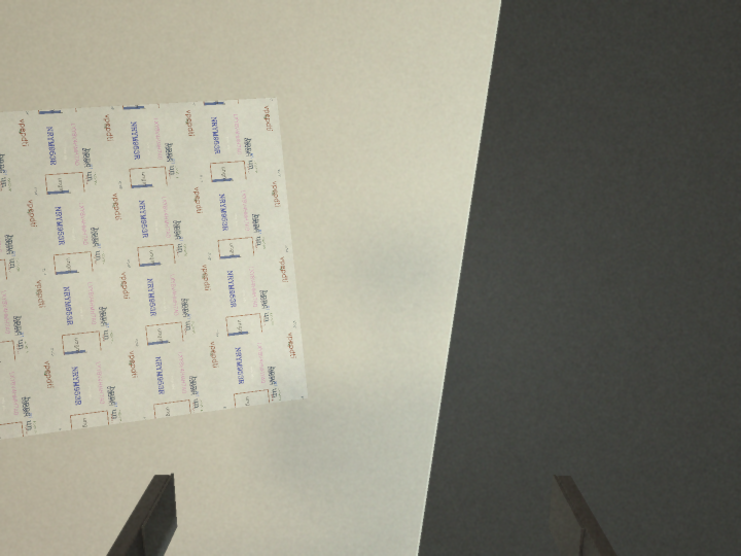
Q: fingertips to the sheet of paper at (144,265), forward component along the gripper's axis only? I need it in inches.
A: 10.7
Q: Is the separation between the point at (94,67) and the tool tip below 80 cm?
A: Yes
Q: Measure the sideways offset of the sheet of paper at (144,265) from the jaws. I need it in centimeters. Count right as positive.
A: -14.7
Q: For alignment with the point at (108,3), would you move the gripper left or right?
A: left
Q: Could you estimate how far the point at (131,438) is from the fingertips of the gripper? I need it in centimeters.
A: 30.5
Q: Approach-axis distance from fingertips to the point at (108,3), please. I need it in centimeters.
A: 31.0
